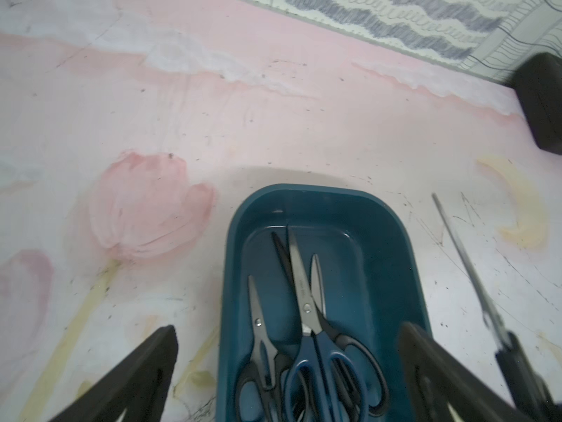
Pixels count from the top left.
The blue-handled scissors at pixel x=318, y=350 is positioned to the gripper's right.
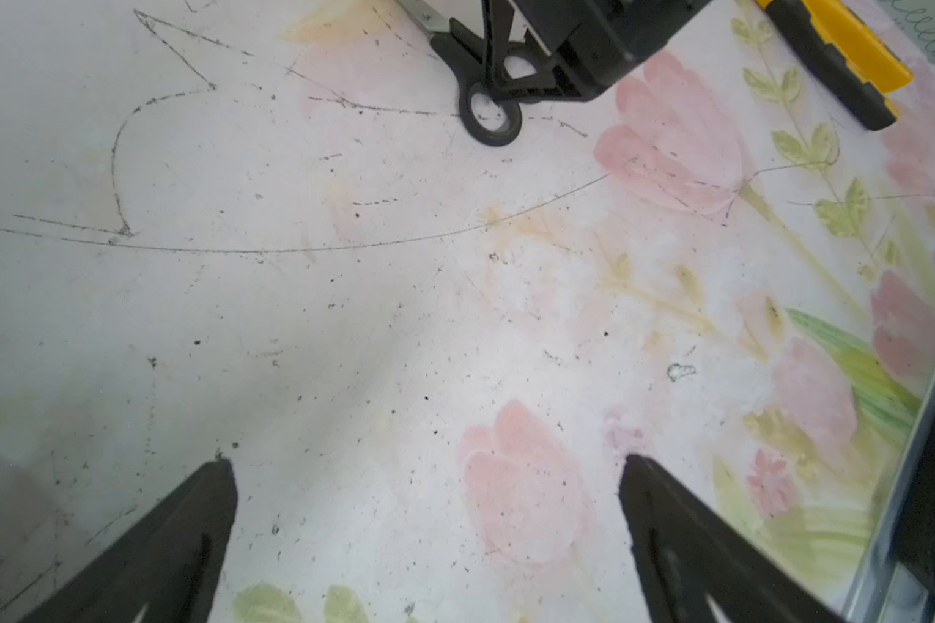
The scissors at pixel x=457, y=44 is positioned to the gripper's right.
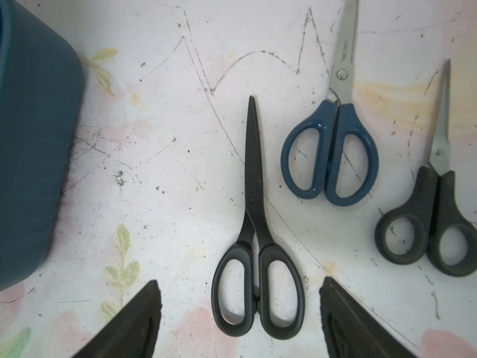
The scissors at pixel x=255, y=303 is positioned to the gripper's right.
